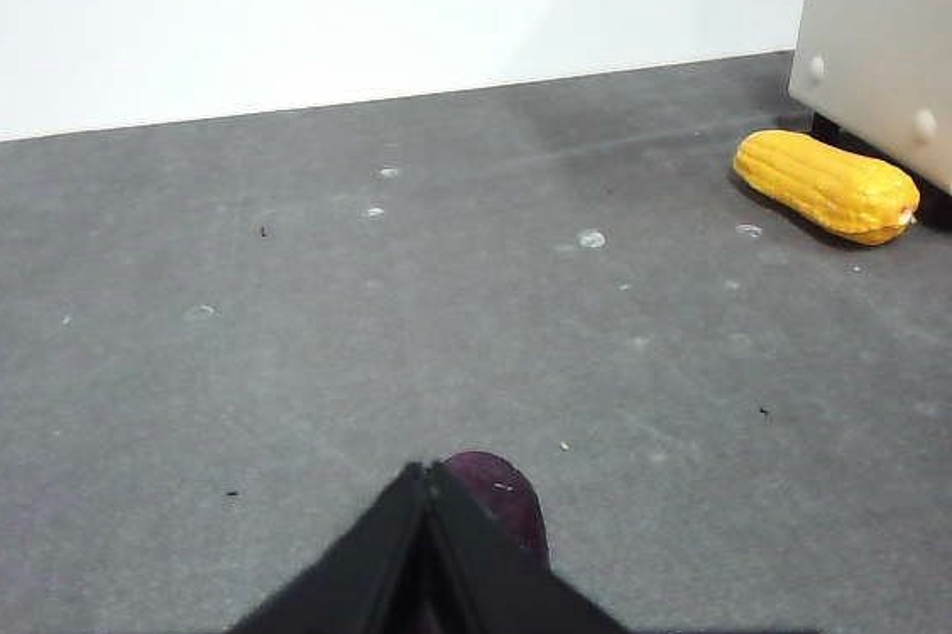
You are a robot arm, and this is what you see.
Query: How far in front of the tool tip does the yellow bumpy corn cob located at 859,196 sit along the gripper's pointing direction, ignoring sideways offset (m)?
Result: approx. 0.300 m
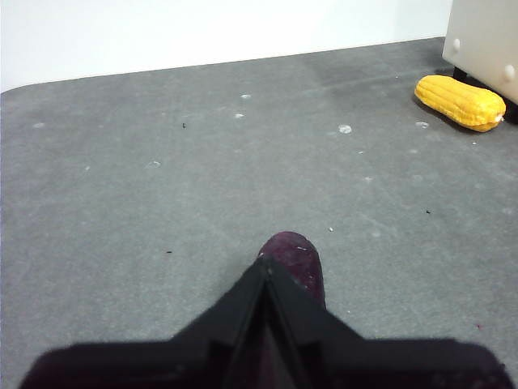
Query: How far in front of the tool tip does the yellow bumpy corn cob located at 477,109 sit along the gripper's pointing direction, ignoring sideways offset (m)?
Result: approx. 0.297 m
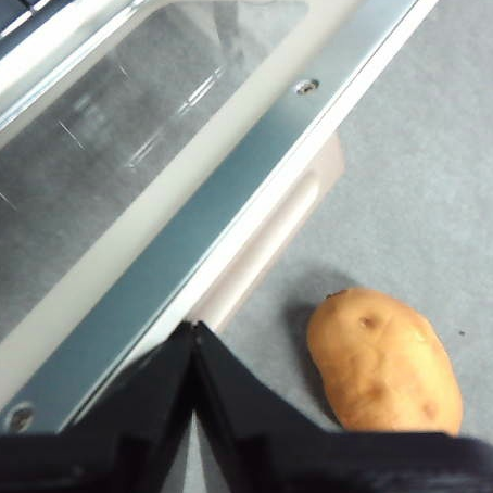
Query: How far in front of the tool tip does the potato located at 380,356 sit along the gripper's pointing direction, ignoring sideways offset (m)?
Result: approx. 0.108 m
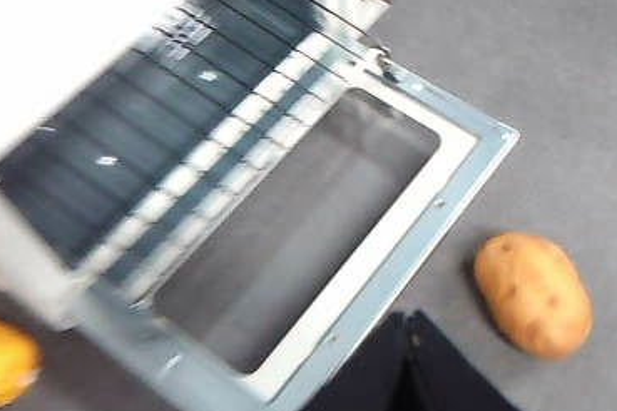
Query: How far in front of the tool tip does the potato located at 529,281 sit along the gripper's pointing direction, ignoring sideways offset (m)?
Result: approx. 0.342 m
